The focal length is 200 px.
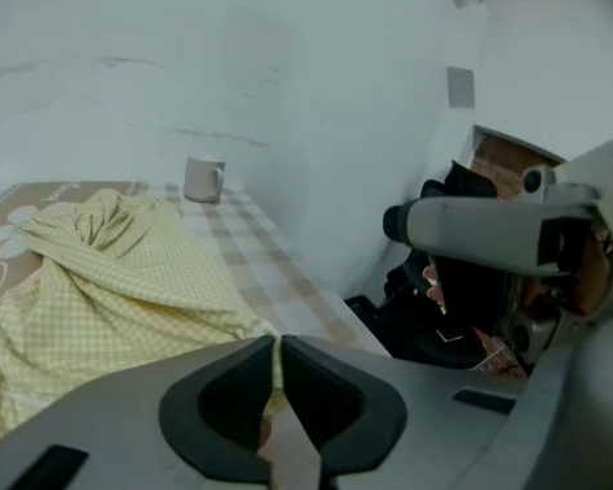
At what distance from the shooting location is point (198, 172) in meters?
0.340

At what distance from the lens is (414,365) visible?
0.237ft

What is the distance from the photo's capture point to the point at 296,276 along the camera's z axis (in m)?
0.269

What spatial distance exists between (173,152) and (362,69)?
2.152 ft

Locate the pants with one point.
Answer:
(99, 289)

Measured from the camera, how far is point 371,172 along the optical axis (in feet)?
2.686

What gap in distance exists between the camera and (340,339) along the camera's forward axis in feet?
0.649

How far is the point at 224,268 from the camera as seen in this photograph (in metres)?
0.229

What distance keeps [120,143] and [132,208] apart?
20.6 centimetres

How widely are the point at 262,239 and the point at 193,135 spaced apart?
33.1cm

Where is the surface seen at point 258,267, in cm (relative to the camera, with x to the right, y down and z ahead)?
(-6.4, 3.0, 25.7)

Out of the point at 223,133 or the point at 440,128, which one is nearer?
the point at 223,133

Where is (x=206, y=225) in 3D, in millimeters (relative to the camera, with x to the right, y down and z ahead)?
(-168, -34, 302)

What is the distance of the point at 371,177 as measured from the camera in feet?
2.746

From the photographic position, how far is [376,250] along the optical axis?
122.3 centimetres

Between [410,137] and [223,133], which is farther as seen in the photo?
[410,137]

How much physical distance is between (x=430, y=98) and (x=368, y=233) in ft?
2.554

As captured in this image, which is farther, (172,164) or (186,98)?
(172,164)
